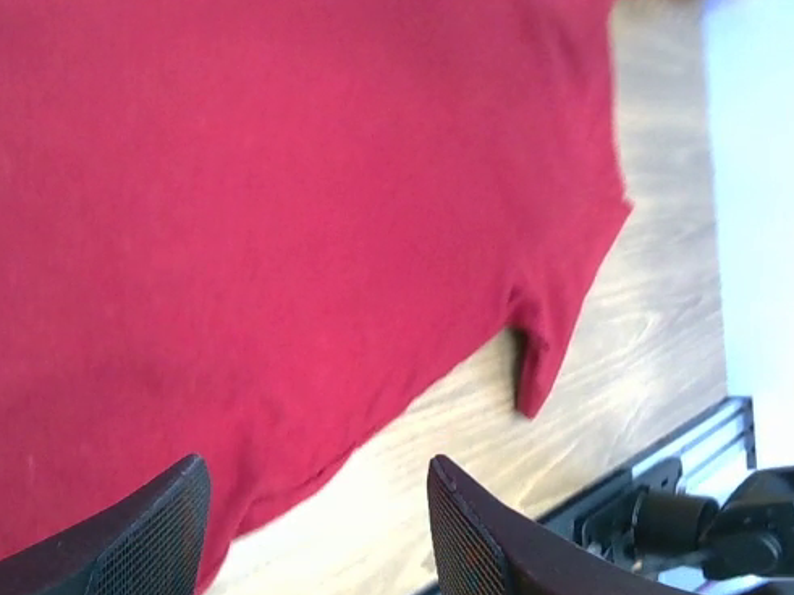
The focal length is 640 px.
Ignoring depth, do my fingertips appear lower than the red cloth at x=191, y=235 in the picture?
yes
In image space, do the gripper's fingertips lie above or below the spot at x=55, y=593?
above
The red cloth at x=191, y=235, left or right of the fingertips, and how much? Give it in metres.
0.060 m left
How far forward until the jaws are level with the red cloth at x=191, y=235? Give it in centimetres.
15.1 cm
